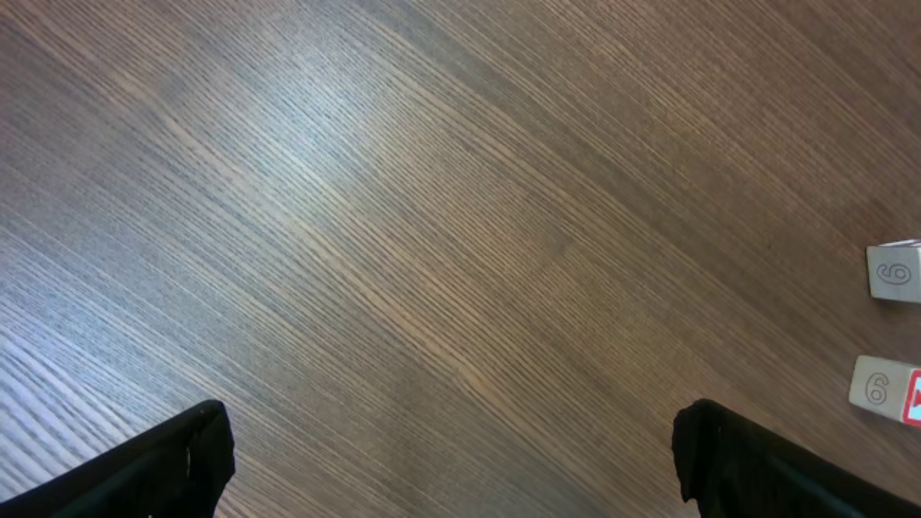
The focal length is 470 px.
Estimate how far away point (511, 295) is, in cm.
25.5
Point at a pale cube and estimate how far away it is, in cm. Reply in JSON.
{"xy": [897, 269], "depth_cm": 25.4}
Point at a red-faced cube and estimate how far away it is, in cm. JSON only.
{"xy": [885, 389], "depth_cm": 25.5}
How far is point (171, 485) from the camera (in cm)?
7.6
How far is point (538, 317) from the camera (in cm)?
25.7
